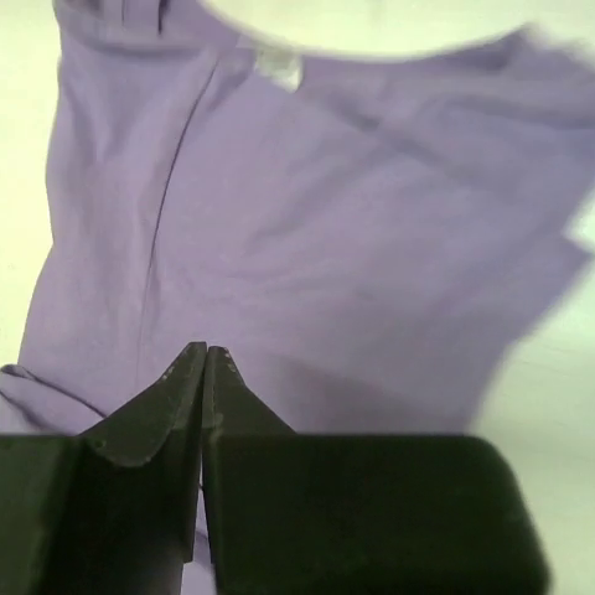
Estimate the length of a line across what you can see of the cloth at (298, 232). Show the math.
Real size ≈ 27.0 cm
Opposite edges: (50, 212), (588, 257)
Size in pixels = sqrt((588 - 50)^2 + (257 - 212)^2) = 540 px
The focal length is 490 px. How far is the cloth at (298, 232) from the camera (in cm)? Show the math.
Depth = focal length * real size / size in pixels = 490 * 27.0 / 540 = 24.5 cm
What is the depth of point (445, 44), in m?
0.204
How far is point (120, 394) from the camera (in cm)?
27.7
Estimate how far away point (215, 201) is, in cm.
24.9
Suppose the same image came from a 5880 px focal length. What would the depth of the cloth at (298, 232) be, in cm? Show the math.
Depth = focal length * real size / size in pixels = 5880 * 27.0 / 540 = 294.0 cm
